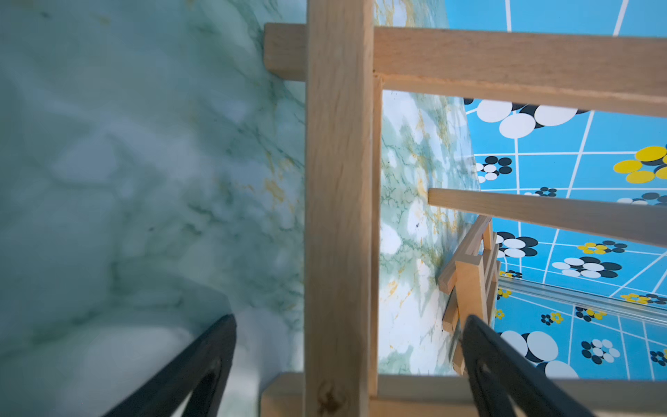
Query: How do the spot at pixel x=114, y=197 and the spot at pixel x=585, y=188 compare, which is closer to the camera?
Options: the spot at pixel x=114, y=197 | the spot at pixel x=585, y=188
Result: the spot at pixel x=114, y=197
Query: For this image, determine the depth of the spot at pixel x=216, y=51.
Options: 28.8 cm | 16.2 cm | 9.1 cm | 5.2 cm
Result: 9.1 cm
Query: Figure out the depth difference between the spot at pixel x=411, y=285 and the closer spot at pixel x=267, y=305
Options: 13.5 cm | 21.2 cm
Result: 13.5 cm
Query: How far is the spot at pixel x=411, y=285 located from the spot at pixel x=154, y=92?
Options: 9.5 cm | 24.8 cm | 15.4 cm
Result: 24.8 cm
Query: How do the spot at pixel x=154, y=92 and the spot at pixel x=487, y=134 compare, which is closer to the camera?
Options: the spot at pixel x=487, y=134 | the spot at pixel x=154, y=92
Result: the spot at pixel x=154, y=92
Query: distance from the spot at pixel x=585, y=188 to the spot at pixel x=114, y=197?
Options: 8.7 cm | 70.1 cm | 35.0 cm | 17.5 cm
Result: 70.1 cm
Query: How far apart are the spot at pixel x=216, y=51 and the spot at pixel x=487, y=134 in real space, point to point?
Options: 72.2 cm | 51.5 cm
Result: 51.5 cm
